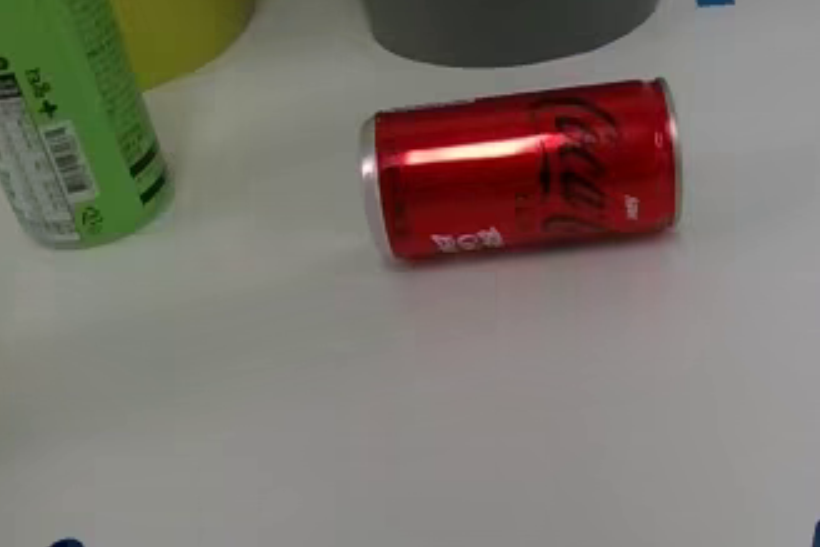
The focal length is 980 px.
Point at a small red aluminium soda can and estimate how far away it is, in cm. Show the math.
Location: (593, 158)
Edge pixels: (367, 189), (679, 152)
Size in the image = sqrt((679 - 367)**2 + (189 - 152)**2) = 314 px
Physical size ~ 10.3 cm
Distance from the camera = focal length * physical size / size in the image = 980 * 10.3 / 314 = 32.1 cm
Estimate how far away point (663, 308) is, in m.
0.319
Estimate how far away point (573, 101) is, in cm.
32.7
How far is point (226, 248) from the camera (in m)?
0.379
